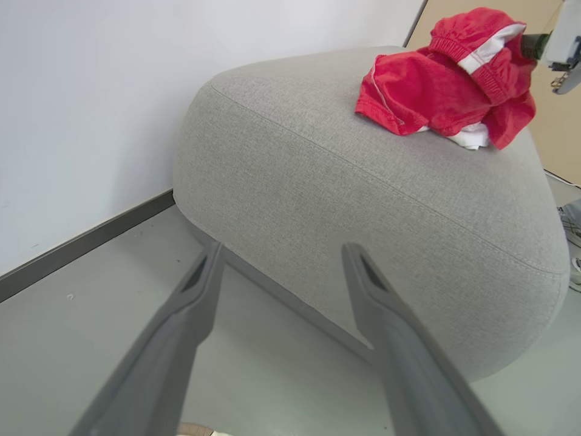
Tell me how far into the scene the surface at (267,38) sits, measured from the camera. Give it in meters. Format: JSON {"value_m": 0.605}
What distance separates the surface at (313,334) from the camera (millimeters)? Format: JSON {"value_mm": 529}
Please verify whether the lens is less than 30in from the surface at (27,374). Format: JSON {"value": true}
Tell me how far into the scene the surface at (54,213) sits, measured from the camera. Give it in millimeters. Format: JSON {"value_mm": 433}
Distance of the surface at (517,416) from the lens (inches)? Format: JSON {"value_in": 20.5}
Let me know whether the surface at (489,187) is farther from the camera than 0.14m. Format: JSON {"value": true}
